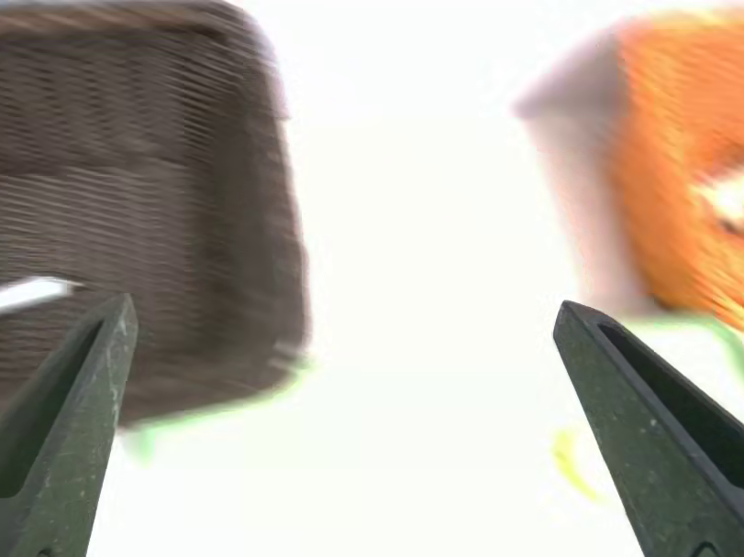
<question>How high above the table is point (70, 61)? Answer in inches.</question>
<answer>3.5 inches</answer>
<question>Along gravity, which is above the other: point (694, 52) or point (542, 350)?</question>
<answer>point (694, 52)</answer>
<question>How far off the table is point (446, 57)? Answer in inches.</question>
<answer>2.2 inches</answer>
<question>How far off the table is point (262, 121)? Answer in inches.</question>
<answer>4.2 inches</answer>
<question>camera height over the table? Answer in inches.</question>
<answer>13.3 inches</answer>
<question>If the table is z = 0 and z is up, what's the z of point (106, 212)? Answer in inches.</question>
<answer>0.6 inches</answer>
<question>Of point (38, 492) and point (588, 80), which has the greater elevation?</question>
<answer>point (38, 492)</answer>
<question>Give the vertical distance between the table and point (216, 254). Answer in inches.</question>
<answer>0.7 inches</answer>
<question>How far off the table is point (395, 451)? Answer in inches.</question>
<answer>0.0 inches</answer>
